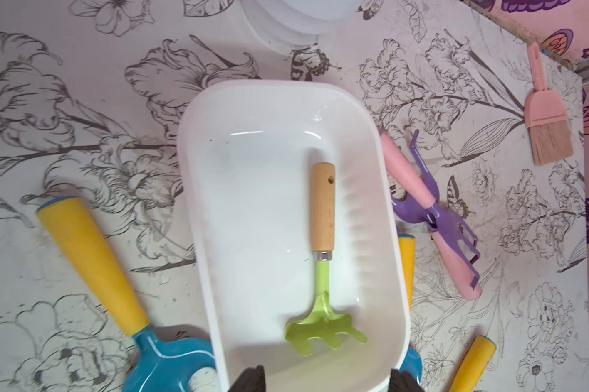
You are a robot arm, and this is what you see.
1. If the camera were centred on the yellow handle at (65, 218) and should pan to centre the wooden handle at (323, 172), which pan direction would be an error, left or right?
Left.
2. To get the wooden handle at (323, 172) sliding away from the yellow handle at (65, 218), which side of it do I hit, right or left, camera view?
Left.
